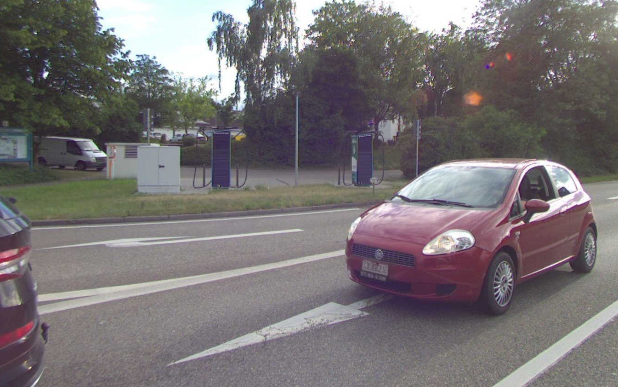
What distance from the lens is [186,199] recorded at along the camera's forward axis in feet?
43.6

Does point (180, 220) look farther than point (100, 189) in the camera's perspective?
No

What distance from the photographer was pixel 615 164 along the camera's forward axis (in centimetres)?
4159

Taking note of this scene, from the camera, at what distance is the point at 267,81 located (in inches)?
1406

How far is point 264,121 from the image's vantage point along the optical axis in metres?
35.5

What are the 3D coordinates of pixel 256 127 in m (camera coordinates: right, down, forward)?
(-4.22, -5.04, 35.66)

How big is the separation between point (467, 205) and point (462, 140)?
22605 mm

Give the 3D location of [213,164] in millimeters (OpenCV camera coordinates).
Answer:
(-3668, -1069, 17296)

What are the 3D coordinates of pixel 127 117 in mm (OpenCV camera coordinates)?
(-14474, -5778, 35309)

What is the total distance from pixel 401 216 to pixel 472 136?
2329 cm

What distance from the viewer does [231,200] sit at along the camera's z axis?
43.8 feet

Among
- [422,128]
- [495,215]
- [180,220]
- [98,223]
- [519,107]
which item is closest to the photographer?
[495,215]

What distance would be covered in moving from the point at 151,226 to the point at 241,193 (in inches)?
237

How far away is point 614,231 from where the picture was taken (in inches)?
368

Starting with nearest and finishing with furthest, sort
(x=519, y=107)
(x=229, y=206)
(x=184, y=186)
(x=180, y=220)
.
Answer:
(x=180, y=220) → (x=229, y=206) → (x=184, y=186) → (x=519, y=107)

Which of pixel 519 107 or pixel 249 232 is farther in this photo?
pixel 519 107

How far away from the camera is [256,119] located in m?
35.6

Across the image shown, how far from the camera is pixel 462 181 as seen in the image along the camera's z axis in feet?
20.8

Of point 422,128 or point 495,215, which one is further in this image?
point 422,128

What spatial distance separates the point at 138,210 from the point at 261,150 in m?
25.5

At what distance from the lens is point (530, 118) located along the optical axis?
3317cm

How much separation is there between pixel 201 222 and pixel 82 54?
14.8 meters

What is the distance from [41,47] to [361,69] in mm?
24020
